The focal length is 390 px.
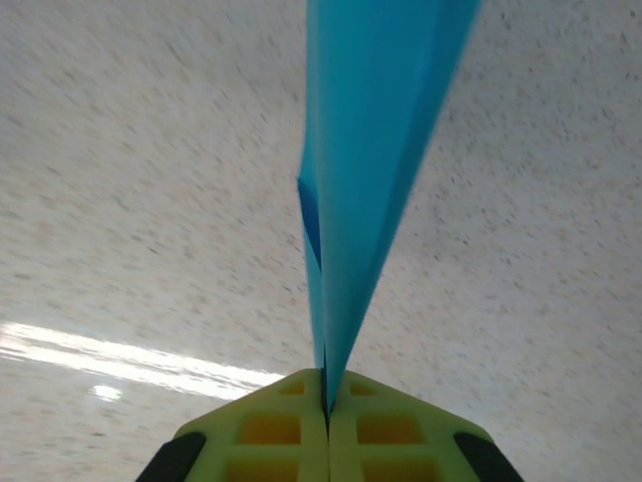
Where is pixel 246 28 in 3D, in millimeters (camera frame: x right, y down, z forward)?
(-45, -129, 232)

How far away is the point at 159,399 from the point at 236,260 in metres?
0.104

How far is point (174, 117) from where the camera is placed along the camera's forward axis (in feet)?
0.765

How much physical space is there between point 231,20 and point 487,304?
24.8 centimetres

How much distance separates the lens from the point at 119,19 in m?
0.223

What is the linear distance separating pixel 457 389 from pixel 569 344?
0.091 metres

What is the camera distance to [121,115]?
229mm

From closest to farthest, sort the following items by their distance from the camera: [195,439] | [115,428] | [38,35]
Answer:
[195,439] < [38,35] < [115,428]

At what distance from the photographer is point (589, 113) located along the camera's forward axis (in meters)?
0.269

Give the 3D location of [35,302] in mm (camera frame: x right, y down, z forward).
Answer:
(-174, 35, 236)

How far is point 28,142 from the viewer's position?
224 mm

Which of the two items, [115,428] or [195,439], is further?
[115,428]

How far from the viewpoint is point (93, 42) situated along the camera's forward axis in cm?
22.2

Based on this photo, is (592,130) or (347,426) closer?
(347,426)

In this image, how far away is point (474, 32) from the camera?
25.1 centimetres

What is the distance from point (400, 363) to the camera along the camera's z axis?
27.3 cm

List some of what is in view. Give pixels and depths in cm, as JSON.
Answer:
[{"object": "speckled table", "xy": [130, 201], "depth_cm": 23.6}]

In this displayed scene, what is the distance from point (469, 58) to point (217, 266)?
0.210 meters
